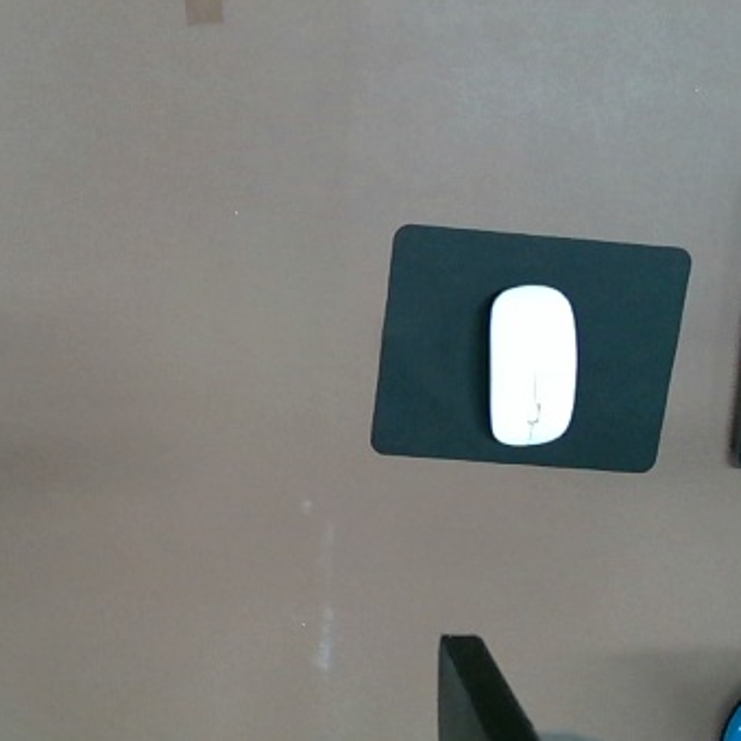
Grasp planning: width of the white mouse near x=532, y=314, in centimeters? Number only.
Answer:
6
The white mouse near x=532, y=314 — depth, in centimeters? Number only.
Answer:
56
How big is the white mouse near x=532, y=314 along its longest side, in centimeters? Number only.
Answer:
11
